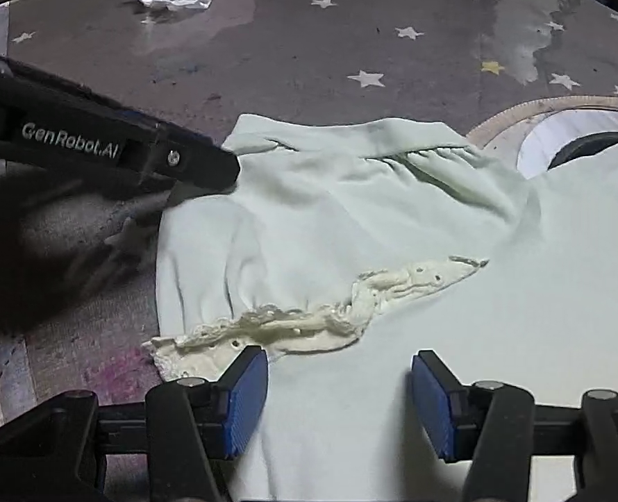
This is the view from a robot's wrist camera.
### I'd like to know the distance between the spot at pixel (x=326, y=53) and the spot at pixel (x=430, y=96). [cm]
8.5

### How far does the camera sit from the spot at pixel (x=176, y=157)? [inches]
7.3

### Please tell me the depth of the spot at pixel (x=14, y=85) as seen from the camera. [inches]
4.6

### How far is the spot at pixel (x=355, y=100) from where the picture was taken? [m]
0.305

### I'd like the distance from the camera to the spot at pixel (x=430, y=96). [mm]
316

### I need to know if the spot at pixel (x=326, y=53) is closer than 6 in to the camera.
nope

